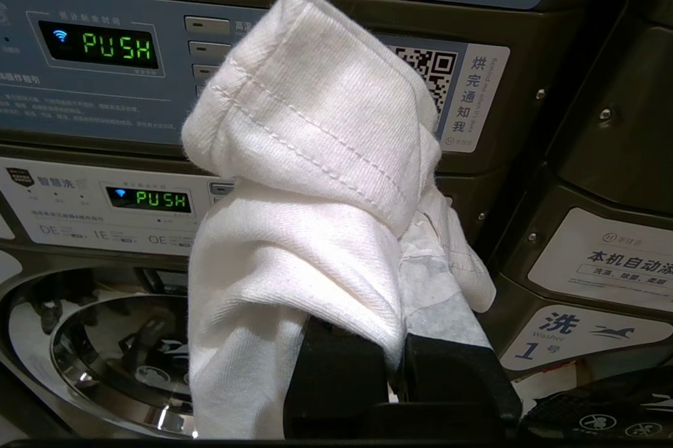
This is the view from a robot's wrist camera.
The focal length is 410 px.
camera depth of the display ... 25.9 cm
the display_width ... 2.4 cm
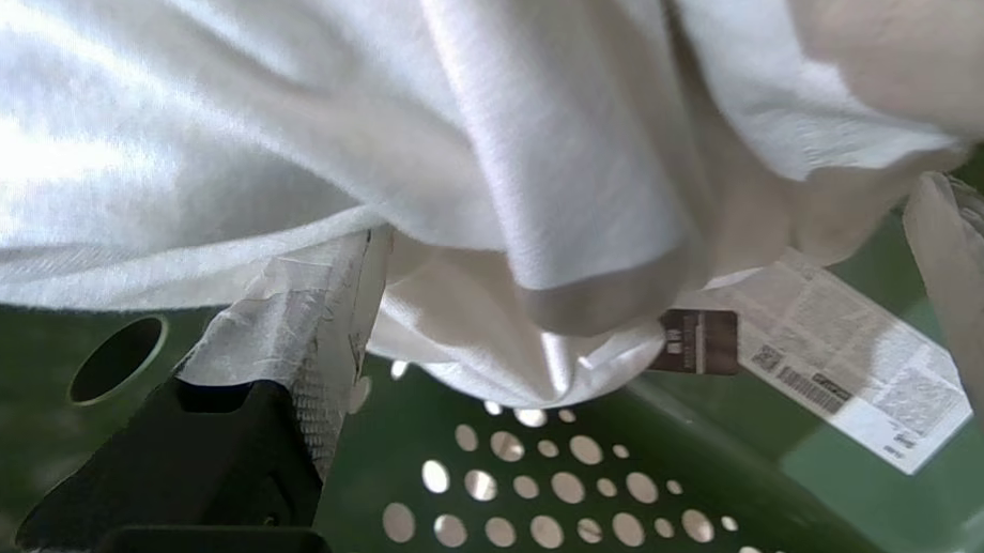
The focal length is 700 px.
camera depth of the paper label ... 36.1 cm
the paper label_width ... 6.7 cm
